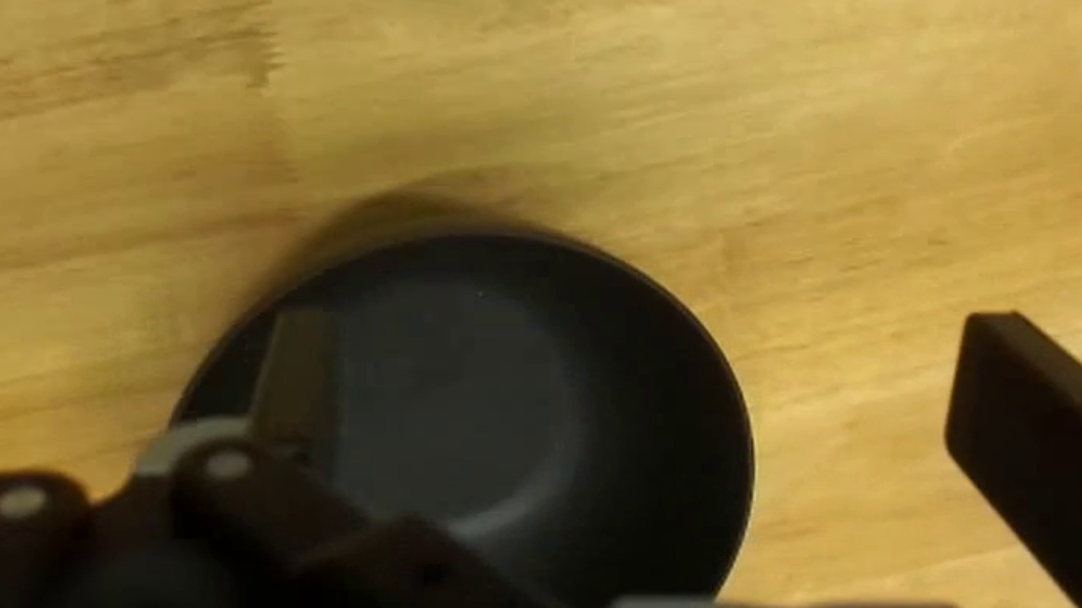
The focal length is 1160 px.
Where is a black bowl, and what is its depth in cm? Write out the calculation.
Pixel: (518, 380)
Edge pixels: (290, 293), (750, 505)
Size in the image = √((750 - 290)² + (505 - 293)²) = 507 px
Real size ≈ 15.8 cm
Depth = focal length × real size / size in the image = 1160 × 15.8 / 507 = 36.1 cm
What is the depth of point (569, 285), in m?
0.366
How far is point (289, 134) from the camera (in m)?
0.354
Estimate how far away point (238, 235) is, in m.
0.363
